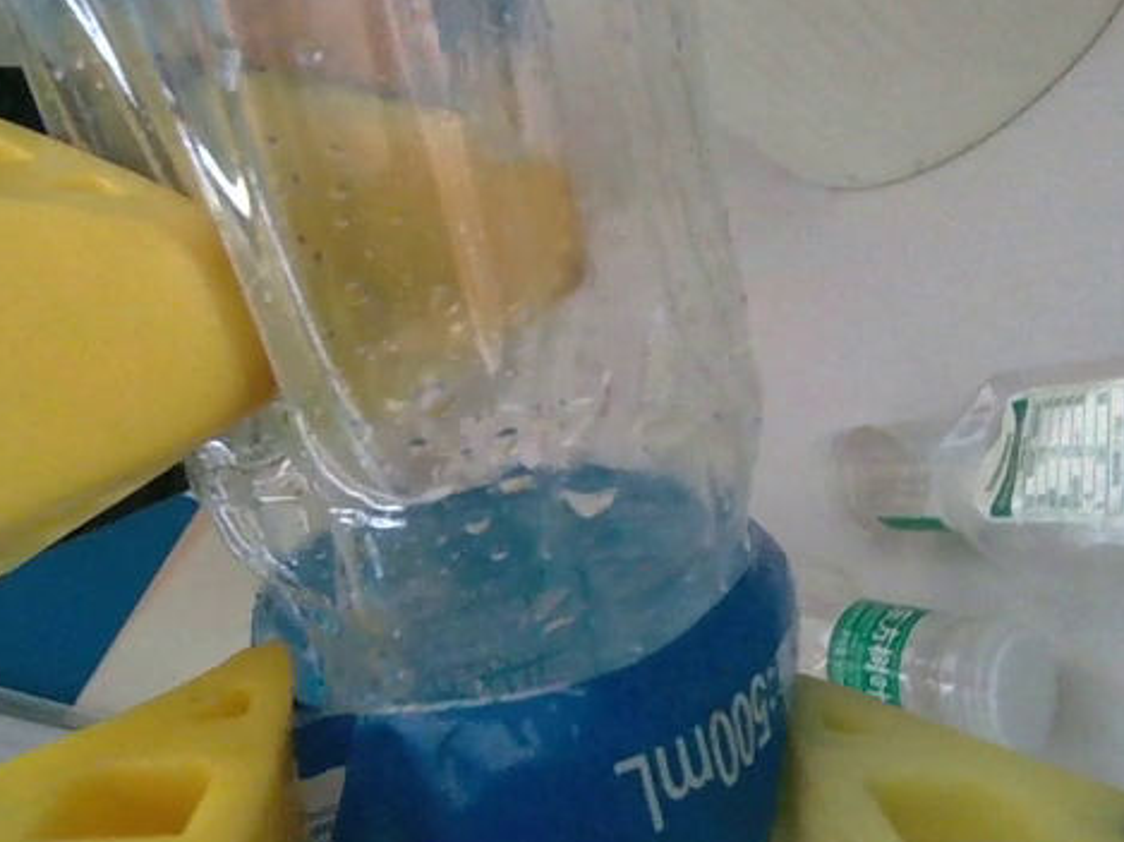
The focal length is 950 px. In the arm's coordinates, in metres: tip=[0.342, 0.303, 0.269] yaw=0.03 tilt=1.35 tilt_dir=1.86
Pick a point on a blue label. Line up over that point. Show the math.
Blue label: pixel (562, 788)
Where the gripper would land: (545, 716)
Error right in the image ≈ 0.019 m
Error up in the image ≈ -0.016 m
Image right, in the arm's axes = (cos(yaw), sin(yaw)) = (cos(0.03), sin(0.03)) = (1.000, 0.030)
Image up, in the arm's axes = (-sin(yaw), cos(yaw)) = (-0.030, 1.000)
Move = error right * image right + error up * image up = 0.019 * (1.000, 0.030) + (-0.016) * (-0.030, 1.000) = (0.019, -0.015) m
Target = tip + move = (0.342, 0.303) + (0.019, -0.015) = (0.361, 0.288) m
Distance to move = sqrt(0.019^2 + (-0.015)^2) = 0.024 m
Lined up before the move (within 0.02 m)? 0.024 >= 0.02, so no
